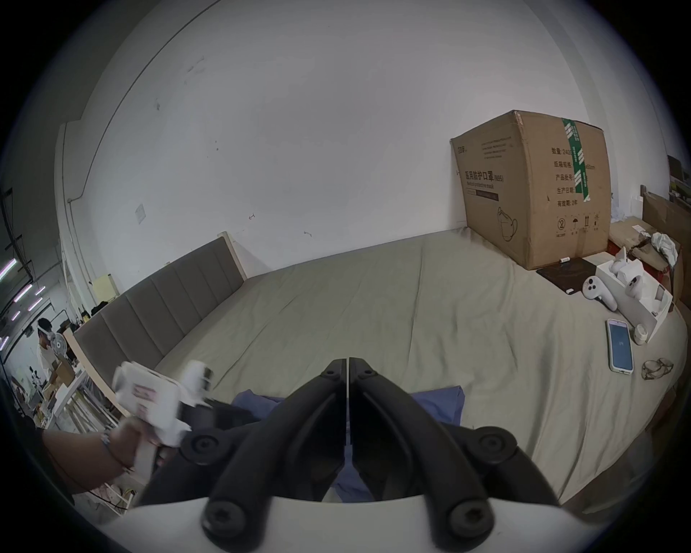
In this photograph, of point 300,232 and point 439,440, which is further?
point 300,232

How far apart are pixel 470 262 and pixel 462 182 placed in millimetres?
556

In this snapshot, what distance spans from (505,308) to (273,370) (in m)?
0.60

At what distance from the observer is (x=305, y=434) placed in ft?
0.18

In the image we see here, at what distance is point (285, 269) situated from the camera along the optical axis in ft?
4.16

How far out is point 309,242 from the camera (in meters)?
1.23

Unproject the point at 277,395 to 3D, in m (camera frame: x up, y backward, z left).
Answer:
(-0.262, -0.389, 0.150)

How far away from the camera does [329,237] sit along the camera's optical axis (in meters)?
1.20

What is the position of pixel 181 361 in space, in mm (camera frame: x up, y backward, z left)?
(-340, -601, 658)

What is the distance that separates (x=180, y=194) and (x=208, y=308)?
3.290 feet

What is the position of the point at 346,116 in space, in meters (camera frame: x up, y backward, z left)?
(0.854, -0.875, -0.005)

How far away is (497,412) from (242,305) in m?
1.05

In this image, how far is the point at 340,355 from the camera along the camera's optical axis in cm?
45.9

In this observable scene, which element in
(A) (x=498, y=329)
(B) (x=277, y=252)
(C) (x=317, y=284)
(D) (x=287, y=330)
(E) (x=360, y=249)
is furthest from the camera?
(B) (x=277, y=252)

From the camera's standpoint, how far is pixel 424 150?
2.949ft

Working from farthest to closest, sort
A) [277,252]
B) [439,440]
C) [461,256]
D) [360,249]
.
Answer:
[277,252], [360,249], [461,256], [439,440]

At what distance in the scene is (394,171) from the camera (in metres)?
0.98

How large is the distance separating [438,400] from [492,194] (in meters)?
0.78

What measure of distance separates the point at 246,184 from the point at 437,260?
1179 mm

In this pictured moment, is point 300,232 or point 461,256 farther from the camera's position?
point 300,232

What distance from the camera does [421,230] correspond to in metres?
1.10

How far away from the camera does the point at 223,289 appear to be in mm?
1157
